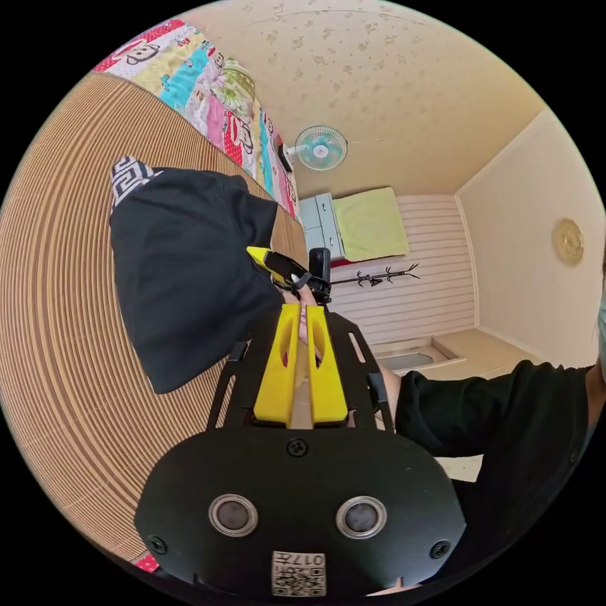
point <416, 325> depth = 2.57 meters.
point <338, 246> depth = 2.20 meters.
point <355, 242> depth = 2.30 meters.
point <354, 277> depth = 2.58 meters.
